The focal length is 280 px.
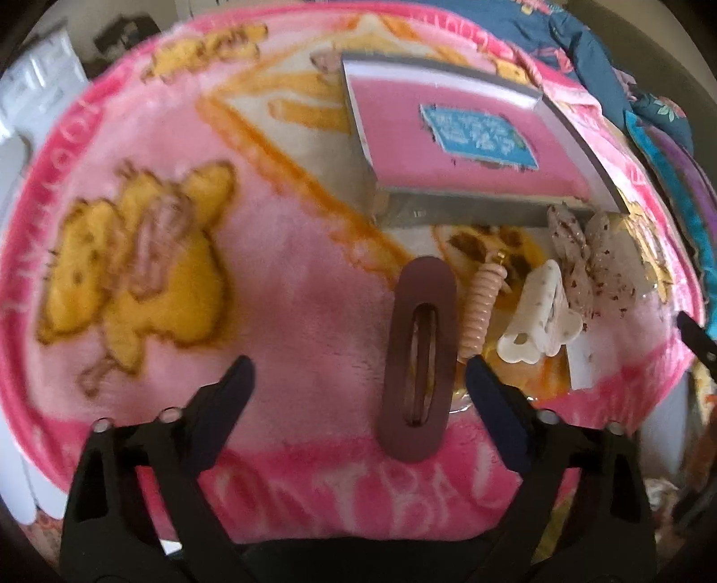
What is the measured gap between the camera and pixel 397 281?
16.0 centimetres

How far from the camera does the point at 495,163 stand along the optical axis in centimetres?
21.7

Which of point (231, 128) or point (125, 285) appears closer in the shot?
point (125, 285)

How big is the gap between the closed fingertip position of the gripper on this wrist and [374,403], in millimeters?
26

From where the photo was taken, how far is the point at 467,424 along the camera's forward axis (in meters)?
0.13

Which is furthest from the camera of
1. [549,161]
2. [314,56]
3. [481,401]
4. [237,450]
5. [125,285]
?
[314,56]

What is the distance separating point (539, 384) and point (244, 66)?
1.491ft

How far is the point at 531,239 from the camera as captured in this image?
0.19 m

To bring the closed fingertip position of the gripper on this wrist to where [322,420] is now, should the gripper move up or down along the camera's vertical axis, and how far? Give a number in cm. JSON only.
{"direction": "down", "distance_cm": 3.1}

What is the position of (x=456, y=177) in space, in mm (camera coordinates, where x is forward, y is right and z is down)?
(201, 79, -87)

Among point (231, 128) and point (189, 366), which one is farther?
point (231, 128)

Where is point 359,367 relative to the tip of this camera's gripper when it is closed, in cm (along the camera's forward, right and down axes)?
(0.6, 0.1, 0.7)

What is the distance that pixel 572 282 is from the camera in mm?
146

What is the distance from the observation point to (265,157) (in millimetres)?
191

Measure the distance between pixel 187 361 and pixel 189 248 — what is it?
0.07 meters

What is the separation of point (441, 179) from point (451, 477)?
0.21 metres

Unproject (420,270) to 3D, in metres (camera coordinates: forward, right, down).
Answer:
(0.142, 0.032, -0.008)

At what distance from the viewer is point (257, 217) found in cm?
17.0

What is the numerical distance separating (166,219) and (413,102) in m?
0.26

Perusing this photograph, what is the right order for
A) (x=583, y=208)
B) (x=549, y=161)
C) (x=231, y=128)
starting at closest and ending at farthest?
(x=583, y=208), (x=231, y=128), (x=549, y=161)

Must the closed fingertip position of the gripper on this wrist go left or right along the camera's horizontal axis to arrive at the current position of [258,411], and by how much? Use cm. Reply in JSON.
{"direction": "left", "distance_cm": 4.8}

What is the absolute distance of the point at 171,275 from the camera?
0.14m

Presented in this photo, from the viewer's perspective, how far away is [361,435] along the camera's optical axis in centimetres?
12.3

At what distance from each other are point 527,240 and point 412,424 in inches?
6.34

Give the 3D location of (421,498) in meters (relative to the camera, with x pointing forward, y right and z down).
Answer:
(0.110, 0.033, 0.111)

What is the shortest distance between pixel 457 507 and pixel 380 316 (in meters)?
0.12

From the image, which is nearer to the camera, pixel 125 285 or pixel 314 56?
pixel 125 285
